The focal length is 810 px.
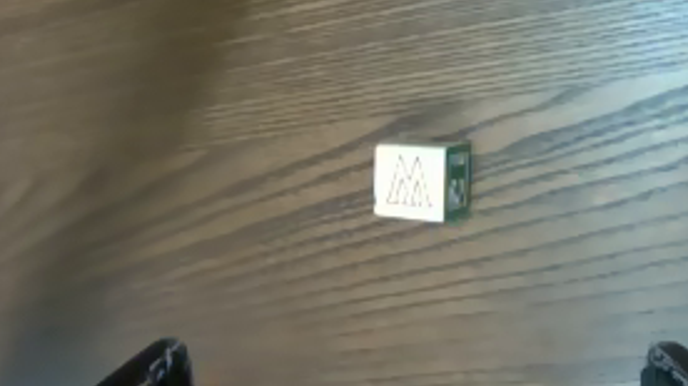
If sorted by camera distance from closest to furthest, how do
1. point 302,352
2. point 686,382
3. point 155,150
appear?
point 686,382
point 302,352
point 155,150

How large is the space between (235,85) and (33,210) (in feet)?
0.511

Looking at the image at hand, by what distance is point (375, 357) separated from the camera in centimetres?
37.8

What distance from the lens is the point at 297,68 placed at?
0.377m

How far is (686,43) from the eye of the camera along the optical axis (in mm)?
293

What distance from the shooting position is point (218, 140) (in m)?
0.404

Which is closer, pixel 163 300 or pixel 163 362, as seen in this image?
pixel 163 362

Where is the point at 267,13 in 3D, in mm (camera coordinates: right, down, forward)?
(-35, -85, 381)

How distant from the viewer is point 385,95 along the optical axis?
358 mm

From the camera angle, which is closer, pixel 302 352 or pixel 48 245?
pixel 302 352

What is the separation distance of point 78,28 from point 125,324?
160mm

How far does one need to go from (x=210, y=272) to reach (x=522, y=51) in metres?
0.193

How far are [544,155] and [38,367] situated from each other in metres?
0.318

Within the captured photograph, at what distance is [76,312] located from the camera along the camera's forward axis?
466 millimetres

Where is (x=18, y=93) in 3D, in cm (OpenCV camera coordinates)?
(-18.2, -5.7, 46.7)

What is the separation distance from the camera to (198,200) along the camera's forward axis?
0.415 metres

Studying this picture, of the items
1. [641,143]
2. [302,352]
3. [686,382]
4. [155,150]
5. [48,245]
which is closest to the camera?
[686,382]

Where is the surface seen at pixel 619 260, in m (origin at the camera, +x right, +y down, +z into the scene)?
(0.109, 0.026, 0.318)

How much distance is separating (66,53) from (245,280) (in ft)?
0.529

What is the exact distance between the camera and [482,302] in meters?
0.349

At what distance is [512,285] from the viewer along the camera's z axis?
0.341 metres

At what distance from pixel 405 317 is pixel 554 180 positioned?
93 millimetres
